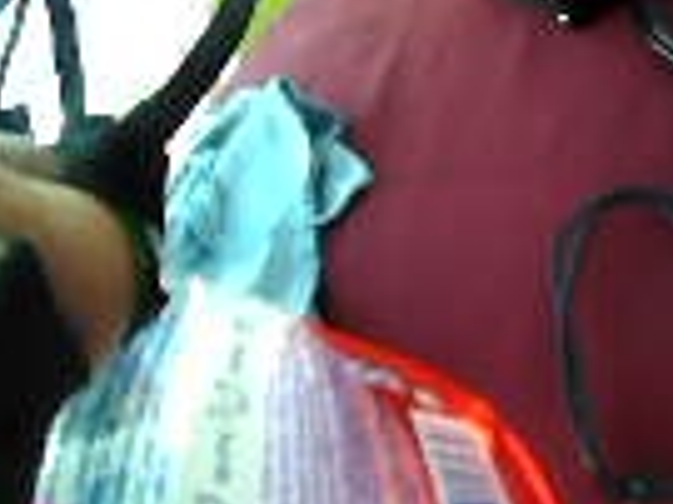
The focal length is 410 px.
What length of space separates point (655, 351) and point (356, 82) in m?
0.292

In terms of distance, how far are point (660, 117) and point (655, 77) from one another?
0.026m

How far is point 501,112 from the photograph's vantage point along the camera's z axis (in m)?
0.205

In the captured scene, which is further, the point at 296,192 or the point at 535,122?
the point at 296,192

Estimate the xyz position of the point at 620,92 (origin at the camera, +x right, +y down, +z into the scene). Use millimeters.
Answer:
(130, -83, 155)

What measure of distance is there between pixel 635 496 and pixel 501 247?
0.408 ft

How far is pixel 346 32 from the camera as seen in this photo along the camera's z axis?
0.378m

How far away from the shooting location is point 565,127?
0.564 ft

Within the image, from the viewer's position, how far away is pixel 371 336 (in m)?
0.221

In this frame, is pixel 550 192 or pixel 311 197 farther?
pixel 311 197

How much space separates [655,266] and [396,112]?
196mm

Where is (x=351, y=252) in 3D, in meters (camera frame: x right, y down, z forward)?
(0.009, 0.000, 0.253)

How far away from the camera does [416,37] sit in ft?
0.951

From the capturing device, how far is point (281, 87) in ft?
0.988

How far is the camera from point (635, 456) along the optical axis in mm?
109

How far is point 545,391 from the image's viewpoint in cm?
14.2

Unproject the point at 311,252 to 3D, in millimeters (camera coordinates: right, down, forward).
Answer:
(-16, 0, 270)

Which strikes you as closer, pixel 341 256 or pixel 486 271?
pixel 486 271

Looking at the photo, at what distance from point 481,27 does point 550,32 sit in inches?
2.23

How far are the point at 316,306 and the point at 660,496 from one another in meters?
0.210

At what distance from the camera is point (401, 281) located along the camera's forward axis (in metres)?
0.216
